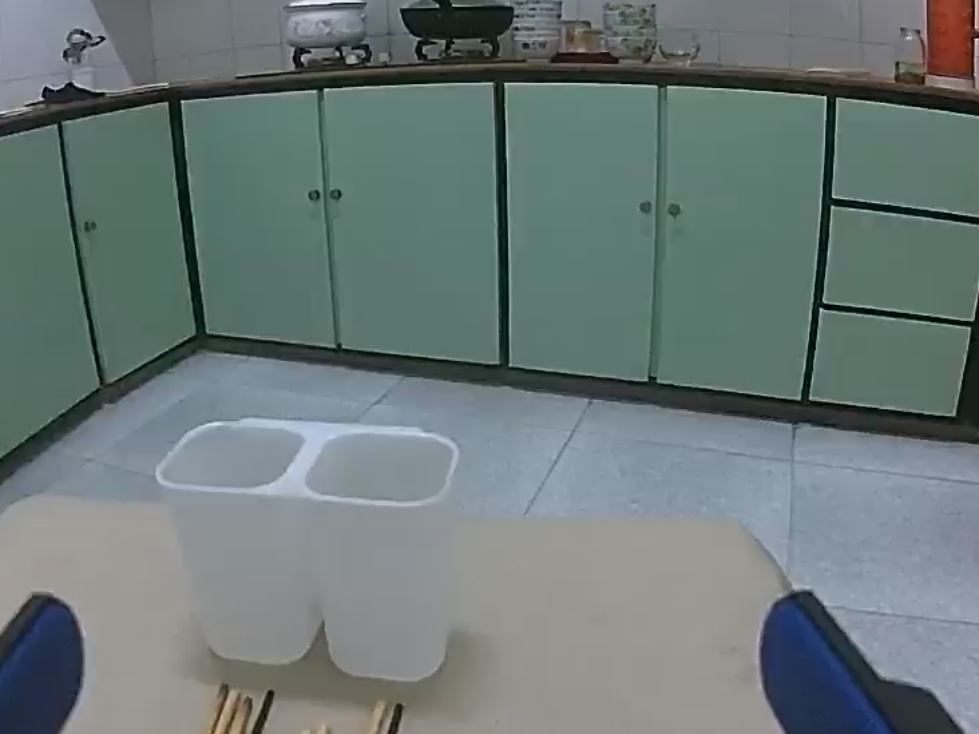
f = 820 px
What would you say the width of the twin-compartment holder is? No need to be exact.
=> Around 14 centimeters
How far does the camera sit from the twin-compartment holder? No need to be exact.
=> Around 40 centimeters
